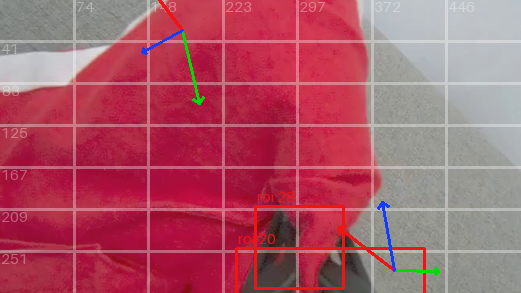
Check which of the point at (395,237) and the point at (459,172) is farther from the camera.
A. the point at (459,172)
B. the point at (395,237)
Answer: A
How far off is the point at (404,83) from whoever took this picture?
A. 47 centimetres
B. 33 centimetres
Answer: B
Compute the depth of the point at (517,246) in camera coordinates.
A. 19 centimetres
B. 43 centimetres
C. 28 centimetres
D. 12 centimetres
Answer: C
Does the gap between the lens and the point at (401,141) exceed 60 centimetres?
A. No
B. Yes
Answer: A
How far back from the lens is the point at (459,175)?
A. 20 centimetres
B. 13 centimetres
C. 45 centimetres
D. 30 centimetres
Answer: D
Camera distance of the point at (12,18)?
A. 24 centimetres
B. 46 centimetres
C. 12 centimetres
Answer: A
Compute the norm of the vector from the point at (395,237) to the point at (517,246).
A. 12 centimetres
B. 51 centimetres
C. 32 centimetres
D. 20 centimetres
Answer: A
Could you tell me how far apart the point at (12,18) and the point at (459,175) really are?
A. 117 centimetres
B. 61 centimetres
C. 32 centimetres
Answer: C
